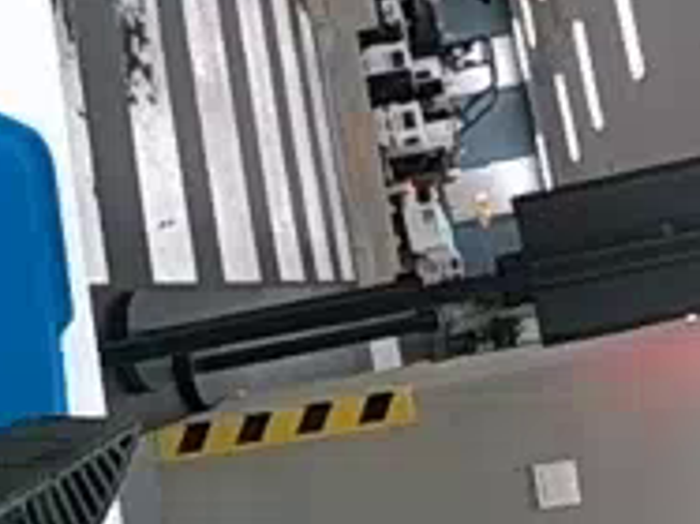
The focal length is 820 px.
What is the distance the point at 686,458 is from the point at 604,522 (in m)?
0.303

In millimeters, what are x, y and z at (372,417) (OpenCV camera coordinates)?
(74, 462, 2489)

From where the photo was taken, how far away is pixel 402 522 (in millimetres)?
2458

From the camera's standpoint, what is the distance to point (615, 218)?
170.5 centimetres

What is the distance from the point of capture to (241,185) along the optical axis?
13.082 feet

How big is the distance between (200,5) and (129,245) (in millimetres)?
1597

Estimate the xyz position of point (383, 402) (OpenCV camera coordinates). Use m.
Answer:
(0.108, 0.418, 2.486)

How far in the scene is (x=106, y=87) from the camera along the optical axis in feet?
8.742

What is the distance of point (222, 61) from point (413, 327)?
6.160ft

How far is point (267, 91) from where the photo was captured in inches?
191.18

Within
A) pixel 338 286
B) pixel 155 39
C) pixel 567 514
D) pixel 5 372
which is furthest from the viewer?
pixel 338 286

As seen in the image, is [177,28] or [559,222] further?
[177,28]

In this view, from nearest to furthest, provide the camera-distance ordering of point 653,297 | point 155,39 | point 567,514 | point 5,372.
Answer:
point 5,372 < point 653,297 < point 567,514 < point 155,39

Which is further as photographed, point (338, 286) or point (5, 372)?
point (338, 286)

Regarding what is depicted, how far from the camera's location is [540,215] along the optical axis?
1763mm

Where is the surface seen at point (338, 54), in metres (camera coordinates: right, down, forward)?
(-0.095, -1.955, 7.548)

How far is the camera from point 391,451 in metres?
2.475

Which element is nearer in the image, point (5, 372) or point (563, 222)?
point (5, 372)

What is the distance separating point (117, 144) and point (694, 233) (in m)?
1.830

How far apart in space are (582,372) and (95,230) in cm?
148.4

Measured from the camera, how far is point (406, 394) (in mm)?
2477

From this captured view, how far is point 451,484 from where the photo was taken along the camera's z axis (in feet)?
8.008

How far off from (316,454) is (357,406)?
18.9cm
